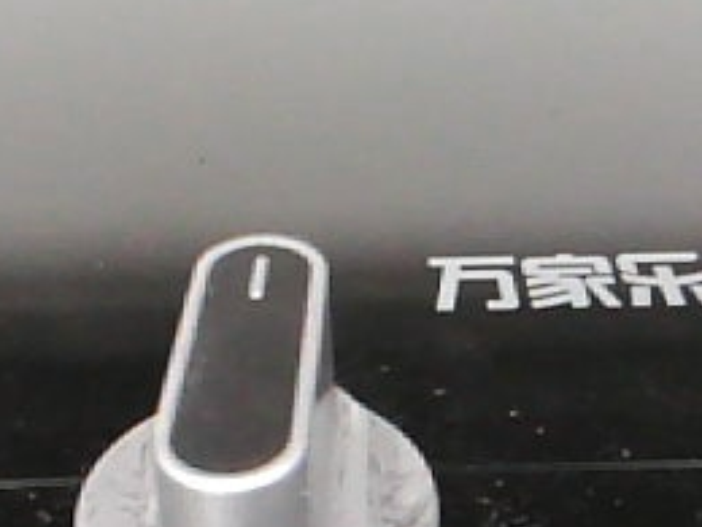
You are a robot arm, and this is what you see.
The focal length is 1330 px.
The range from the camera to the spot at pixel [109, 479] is 16.3 cm.
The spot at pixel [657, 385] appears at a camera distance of 21.5 cm.
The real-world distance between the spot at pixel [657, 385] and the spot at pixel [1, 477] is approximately 10.4 cm.
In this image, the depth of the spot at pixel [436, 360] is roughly 22.1 cm.
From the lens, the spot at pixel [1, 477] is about 19.7 cm away.
